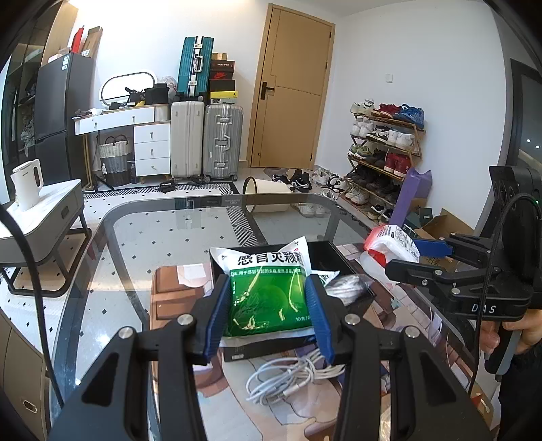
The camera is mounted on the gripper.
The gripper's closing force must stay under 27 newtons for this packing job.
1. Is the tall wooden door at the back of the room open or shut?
Shut
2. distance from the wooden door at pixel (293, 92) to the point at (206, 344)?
2.62 m
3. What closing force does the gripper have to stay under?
27 newtons
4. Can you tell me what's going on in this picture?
A black gripper holds a green-and-white packet over a black box on a table, in a room with suitcases, a desk and a rack of shoes, while another gripper on the right holds a red-and-white item.
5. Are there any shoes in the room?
Yes, there are shoes on a rack by the wall and on the floor.
